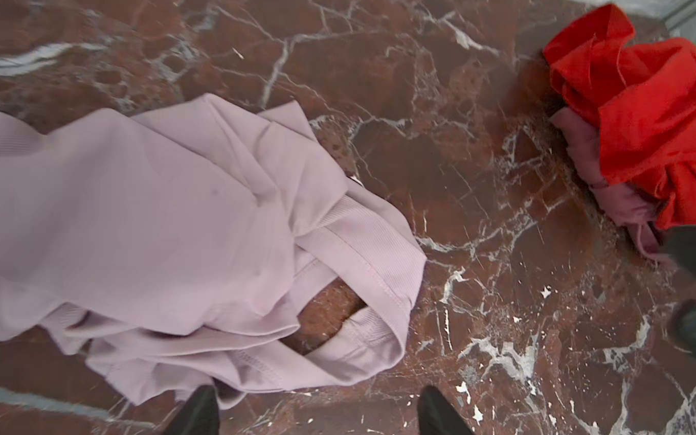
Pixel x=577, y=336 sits 15 in from the camera.
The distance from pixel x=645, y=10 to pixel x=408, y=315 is 28 in.
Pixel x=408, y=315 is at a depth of 12 in.
